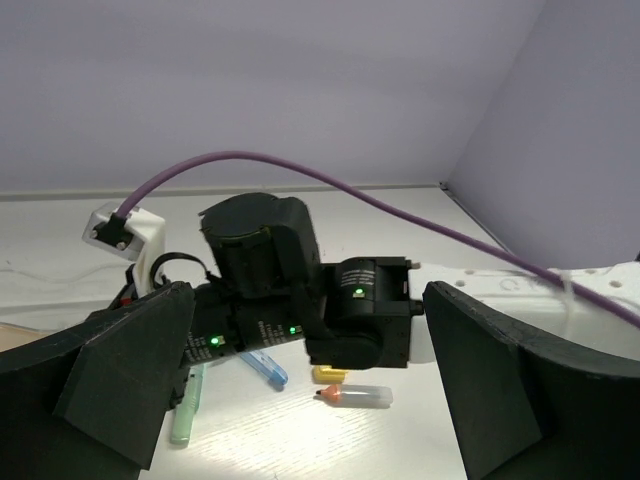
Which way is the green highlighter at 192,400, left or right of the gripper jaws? For the green highlighter at 192,400, it's left.
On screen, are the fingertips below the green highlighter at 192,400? Nope.
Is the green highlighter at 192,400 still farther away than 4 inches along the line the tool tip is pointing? nope
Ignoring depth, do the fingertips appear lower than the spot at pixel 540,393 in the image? Nope.
